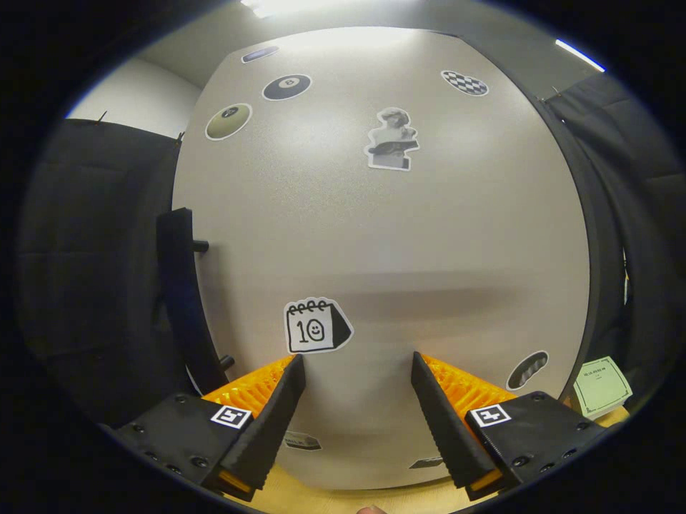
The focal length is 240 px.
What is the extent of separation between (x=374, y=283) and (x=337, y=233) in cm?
4.5

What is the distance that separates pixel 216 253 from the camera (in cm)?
16.3

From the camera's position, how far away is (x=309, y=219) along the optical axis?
156 millimetres

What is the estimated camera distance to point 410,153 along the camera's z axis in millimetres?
148

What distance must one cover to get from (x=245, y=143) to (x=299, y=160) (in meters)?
0.06

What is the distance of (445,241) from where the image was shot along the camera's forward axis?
0.477 feet

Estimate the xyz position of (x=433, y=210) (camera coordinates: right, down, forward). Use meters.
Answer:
(0.062, -0.037, 0.145)

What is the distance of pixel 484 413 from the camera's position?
5.7 cm

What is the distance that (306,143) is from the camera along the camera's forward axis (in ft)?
0.51

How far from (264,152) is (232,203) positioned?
0.175 feet

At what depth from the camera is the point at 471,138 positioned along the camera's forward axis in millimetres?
145

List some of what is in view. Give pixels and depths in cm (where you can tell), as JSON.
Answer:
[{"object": "handle", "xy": [181, 300]}, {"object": "door", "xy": [399, 250], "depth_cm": 15.0}]

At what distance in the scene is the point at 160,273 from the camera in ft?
0.41

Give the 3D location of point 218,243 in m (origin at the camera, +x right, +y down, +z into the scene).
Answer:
(-0.100, -0.012, 0.163)

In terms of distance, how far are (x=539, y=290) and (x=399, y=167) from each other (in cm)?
16.2
